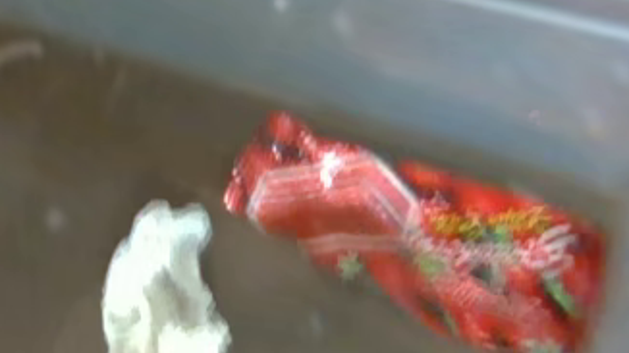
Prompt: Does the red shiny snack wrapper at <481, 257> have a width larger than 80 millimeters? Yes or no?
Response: No

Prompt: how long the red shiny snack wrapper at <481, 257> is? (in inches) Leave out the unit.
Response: 5.4

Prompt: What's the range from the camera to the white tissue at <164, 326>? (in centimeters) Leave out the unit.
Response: 21.2

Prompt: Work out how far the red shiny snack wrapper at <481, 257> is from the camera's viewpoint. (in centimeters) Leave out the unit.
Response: 21.7

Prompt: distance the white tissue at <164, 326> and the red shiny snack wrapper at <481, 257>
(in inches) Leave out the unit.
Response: 4.4

